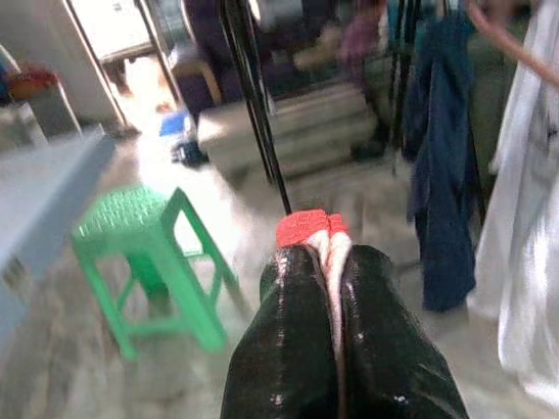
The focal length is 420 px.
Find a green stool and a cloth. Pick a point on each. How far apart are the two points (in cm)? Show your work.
Green stool: at (130, 224), depth ≈ 93.5 cm
Cloth: at (541, 255), depth ≈ 66.8 cm
Gap in the image plane ≈ 77.1 cm
Depth gap = 93.5 - 66.8 = 26.7 cm
Total distance = √(gap in the image plane² + depth gap²) = √(77.1² + 26.7²) = 81.6 cm
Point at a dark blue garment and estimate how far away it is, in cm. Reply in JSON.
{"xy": [438, 143], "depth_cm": 74.8}
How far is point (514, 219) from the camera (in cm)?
77.3
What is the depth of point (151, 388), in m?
1.03
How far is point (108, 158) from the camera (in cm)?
58.3
